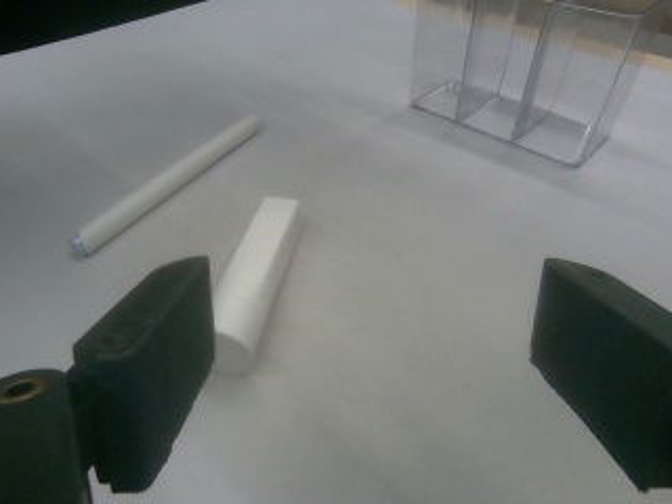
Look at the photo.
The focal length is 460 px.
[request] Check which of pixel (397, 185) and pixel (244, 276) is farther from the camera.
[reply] For pixel (397, 185) versus pixel (244, 276), the deeper object is pixel (397, 185).
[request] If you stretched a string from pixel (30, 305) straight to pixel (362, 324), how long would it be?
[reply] Pixel (30, 305) and pixel (362, 324) are 15.0 cm apart.
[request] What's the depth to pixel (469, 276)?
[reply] From where the picture was taken, pixel (469, 276) is about 21.4 cm away.
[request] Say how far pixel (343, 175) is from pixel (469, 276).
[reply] The actual distance between pixel (343, 175) and pixel (469, 276) is close to 10.1 cm.
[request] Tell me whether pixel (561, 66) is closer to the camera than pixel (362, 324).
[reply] No
